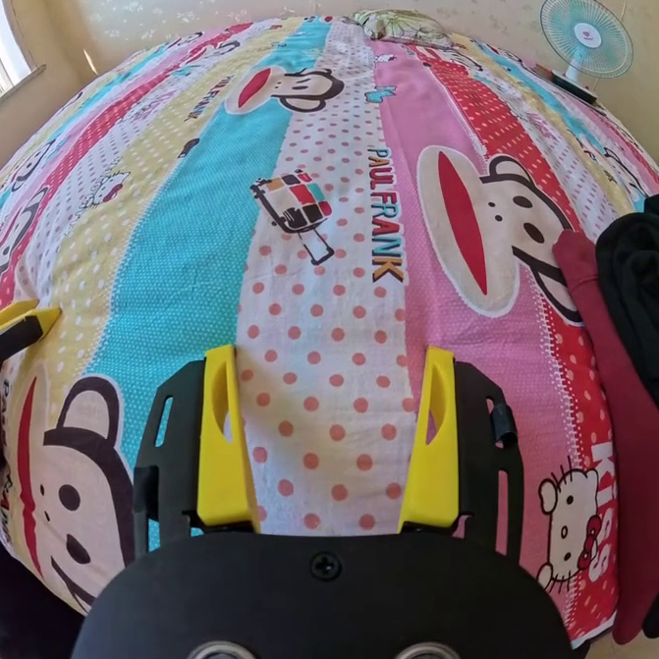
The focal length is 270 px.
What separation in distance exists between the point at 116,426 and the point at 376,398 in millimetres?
149

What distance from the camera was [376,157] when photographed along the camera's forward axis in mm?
219

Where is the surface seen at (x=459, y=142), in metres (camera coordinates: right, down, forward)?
(0.133, -0.195, 0.231)

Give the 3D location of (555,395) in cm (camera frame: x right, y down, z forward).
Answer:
(13.8, 3.7, 13.1)

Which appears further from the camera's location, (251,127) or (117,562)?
(251,127)

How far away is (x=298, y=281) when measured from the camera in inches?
6.42

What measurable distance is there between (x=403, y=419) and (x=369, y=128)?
278mm

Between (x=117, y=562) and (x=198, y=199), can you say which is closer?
(x=117, y=562)

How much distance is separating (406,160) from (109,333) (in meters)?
0.270

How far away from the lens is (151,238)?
178 millimetres

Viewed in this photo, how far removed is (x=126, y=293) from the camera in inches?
6.27

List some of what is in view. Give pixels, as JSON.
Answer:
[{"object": "folded dark red garment", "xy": [634, 453]}, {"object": "small pale blue fan", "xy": [585, 35]}]

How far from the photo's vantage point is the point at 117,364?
139 millimetres

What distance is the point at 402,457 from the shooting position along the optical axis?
0.120 metres

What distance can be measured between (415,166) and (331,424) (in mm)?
220

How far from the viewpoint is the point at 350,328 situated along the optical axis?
0.150 metres

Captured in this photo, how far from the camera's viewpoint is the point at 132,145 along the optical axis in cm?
24.6

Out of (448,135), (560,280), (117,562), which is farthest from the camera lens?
(448,135)
